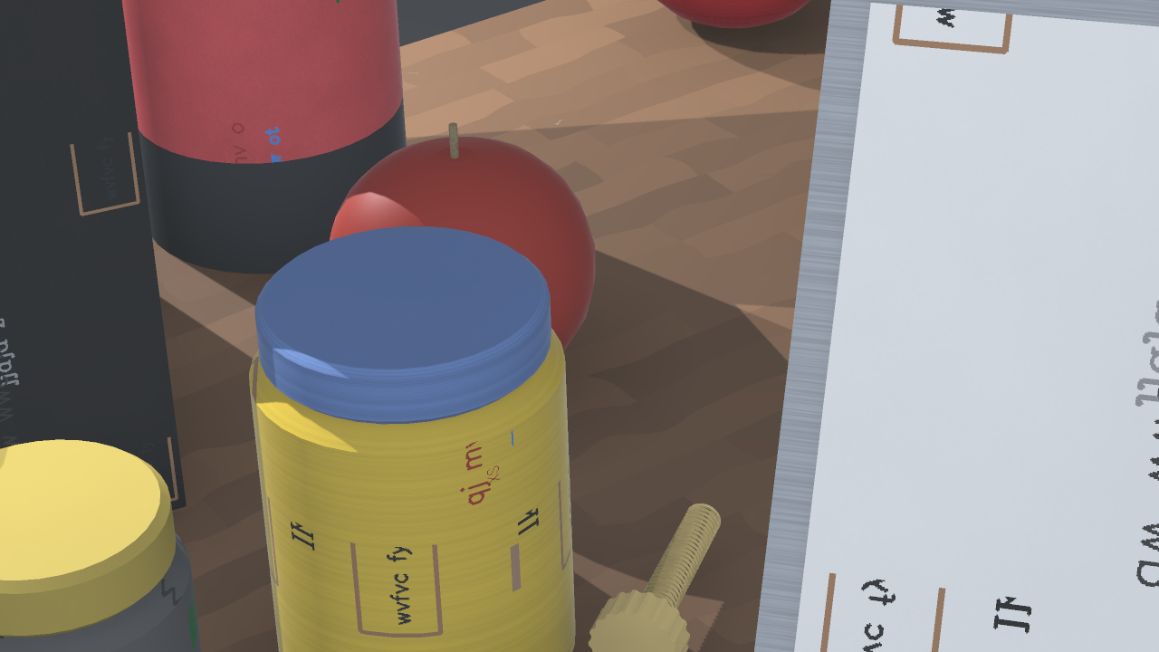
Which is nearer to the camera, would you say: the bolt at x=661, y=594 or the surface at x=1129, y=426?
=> The surface at x=1129, y=426
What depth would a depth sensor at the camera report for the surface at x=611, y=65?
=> 100.3 cm
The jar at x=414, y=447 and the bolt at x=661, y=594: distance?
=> 10.1 cm
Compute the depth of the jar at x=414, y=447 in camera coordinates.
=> 63.3 cm
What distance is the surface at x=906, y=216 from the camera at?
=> 60.9 cm
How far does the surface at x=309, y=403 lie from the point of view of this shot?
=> 63.7 cm
